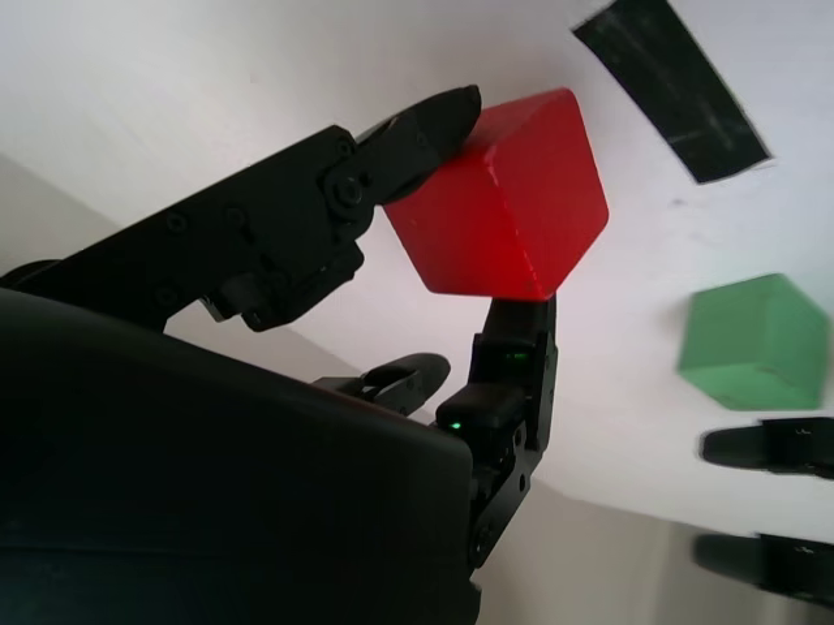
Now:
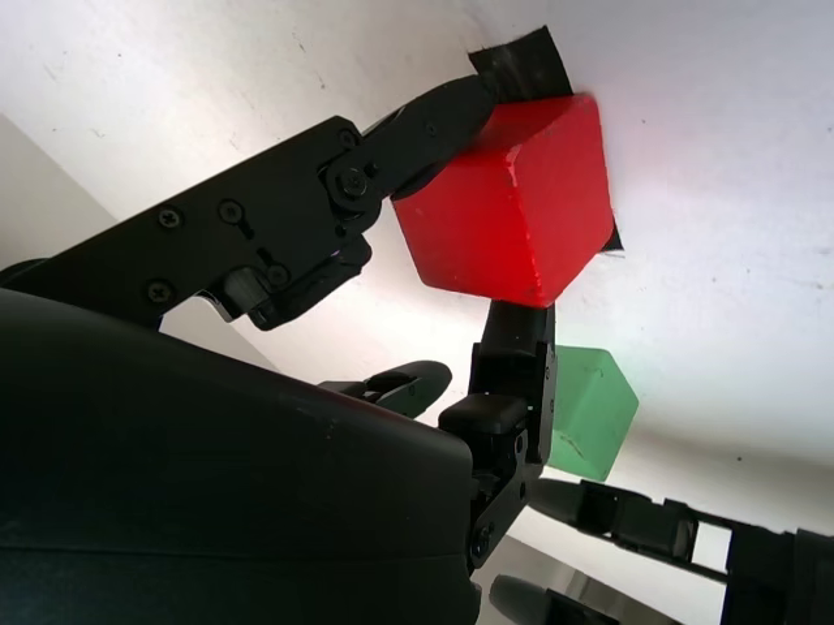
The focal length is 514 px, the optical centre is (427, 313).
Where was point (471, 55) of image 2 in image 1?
[575, 31]
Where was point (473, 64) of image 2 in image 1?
[578, 37]
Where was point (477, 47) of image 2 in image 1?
[581, 22]
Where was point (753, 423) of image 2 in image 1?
out of view
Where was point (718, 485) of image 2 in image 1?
out of view
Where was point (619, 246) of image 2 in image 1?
[766, 156]
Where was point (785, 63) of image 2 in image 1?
out of view
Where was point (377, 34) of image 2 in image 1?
[482, 49]
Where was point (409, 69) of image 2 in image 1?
[518, 68]
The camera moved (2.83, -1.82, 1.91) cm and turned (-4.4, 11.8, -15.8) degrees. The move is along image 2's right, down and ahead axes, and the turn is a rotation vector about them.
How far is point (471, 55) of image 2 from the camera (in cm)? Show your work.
Same point in image 1: (575, 31)
Lens distortion: small
Corrected for the turn = (575, 31) rotated by (4.4, -11.8, 15.8) degrees = (545, 31)
Parallax in x = 545 - 471 = 74 px
Pixels from centre = 545 - 427 = 118 px
Depth = (focal length × move right - pixels from centre × move ahead) / parallax = (514 × 2.83 - 118 × 1.91) / 74 = (1454.62 - 225.38) / 74 = 1229.24 / 74 = 16.6 cm
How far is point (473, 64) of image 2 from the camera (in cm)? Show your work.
Same point in image 1: (578, 37)
Lens distortion: small
Corrected for the turn = (578, 37) rotated by (4.4, -11.8, 15.8) degrees = (546, 38)
Parallax in x = 546 - 473 = 73 px
Pixels from centre = 546 - 427 = 119 px
Depth = (focal length × move right - pixels from centre × move ahead) / parallax = (514 × 2.83 - 119 × 1.91) / 73 = (1454.62 - 227.29) / 73 = 1227.33 / 73 = 16.8 cm
